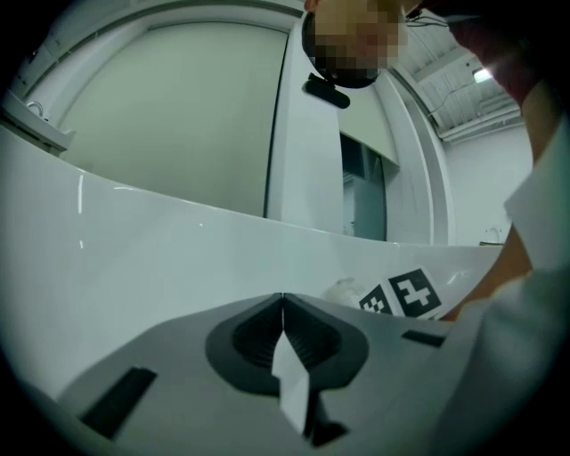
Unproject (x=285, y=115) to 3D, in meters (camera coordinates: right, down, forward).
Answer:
(0.000, -0.363, 0.352)

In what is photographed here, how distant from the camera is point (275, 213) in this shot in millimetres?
362

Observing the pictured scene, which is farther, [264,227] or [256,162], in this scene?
[256,162]

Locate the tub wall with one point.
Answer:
(134, 250)

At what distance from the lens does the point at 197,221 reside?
0.219m

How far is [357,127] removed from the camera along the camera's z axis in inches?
25.63

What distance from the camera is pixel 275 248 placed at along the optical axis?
0.867ft

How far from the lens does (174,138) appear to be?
35.0 cm

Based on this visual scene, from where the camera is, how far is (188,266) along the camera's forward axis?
20.8 cm

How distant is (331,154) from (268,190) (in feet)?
0.793

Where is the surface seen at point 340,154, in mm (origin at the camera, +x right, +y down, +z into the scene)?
(184, -249, 395)

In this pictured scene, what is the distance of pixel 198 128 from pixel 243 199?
1.115ft

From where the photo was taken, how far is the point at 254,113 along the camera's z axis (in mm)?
455

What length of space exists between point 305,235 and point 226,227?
0.163 metres

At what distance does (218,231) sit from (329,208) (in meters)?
0.292

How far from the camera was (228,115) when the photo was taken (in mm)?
419

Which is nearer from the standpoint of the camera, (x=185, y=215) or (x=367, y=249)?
(x=185, y=215)

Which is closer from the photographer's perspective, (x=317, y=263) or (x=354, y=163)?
(x=317, y=263)
